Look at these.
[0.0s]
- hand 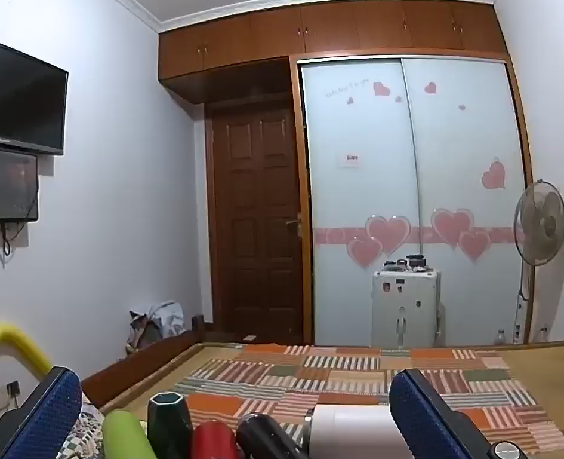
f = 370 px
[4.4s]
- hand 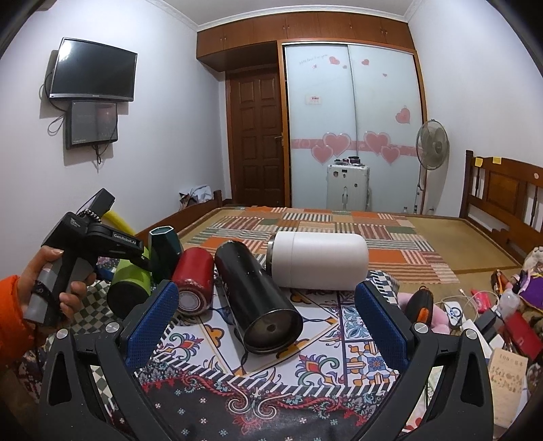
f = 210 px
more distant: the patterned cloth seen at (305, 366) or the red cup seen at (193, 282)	the red cup
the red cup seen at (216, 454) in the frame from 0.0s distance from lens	34 centimeters
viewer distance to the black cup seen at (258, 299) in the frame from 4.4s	19 centimeters
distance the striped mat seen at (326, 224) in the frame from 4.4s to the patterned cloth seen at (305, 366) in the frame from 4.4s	97 centimeters
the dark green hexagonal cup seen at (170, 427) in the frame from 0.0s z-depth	41 centimeters
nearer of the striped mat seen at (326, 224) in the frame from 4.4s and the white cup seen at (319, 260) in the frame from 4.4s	the white cup
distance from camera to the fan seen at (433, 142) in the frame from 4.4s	118 centimeters
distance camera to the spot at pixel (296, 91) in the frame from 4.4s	182 centimeters
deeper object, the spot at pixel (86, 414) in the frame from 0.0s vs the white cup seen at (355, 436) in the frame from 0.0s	the spot at pixel (86, 414) in the frame from 0.0s
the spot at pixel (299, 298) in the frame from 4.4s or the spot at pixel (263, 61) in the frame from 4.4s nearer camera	the spot at pixel (299, 298) in the frame from 4.4s
